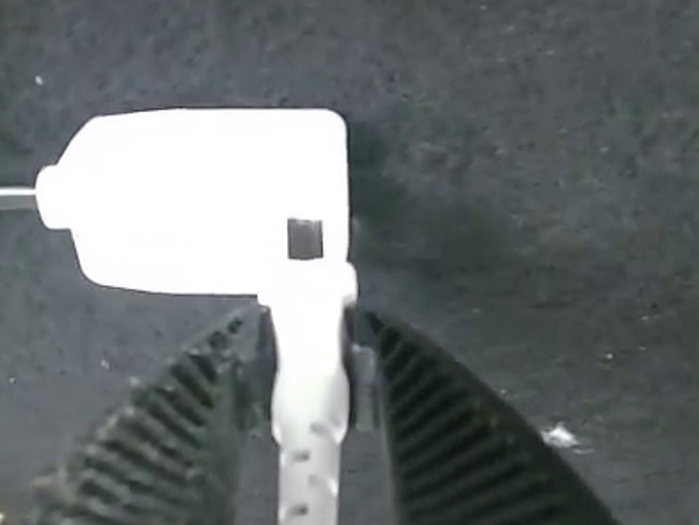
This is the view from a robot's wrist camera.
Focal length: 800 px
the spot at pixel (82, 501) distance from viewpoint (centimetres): 9.0
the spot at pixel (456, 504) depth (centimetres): 9.1
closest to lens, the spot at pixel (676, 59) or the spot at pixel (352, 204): spot at pixel (676, 59)
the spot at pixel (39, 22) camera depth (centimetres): 14.5
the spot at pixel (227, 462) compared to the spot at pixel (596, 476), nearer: spot at pixel (227, 462)
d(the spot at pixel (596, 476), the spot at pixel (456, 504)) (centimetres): 10.7
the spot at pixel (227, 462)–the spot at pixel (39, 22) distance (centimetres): 8.9
